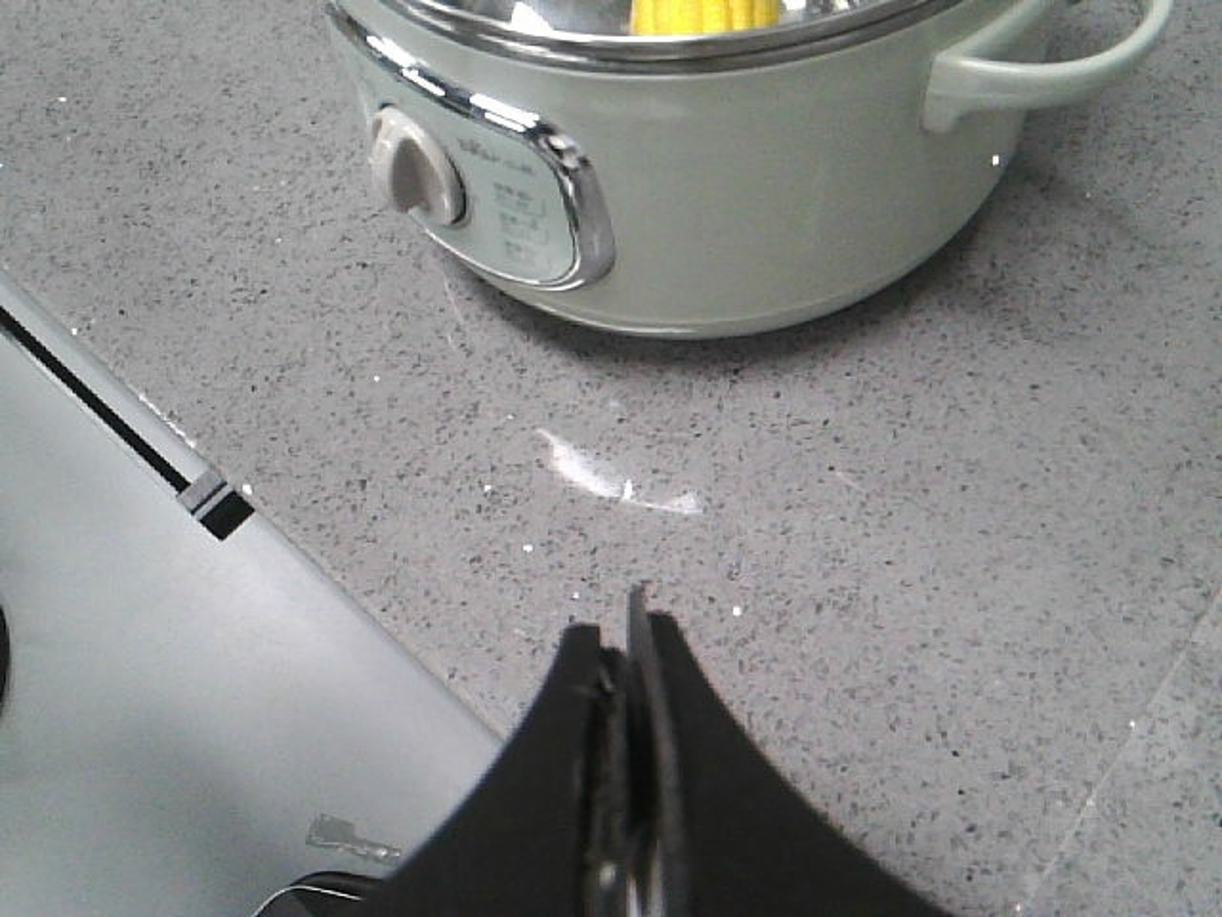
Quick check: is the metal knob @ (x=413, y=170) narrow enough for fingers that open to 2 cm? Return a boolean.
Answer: false
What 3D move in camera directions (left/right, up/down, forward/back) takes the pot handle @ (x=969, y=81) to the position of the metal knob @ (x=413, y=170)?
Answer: 15.3 cm to the left, 1.1 cm down, 4.4 cm forward
